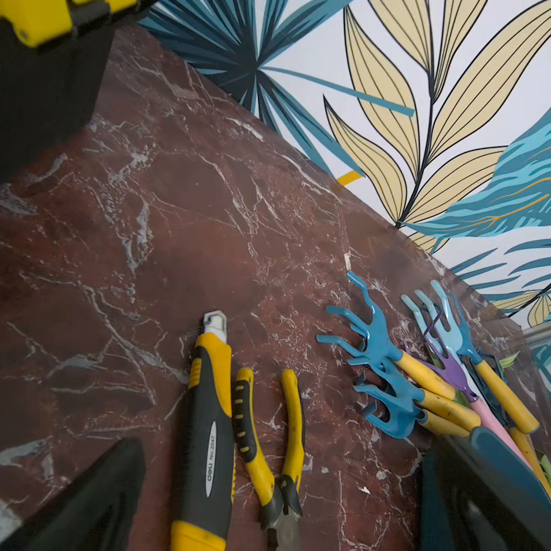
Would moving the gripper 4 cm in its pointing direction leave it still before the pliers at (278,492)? Yes.
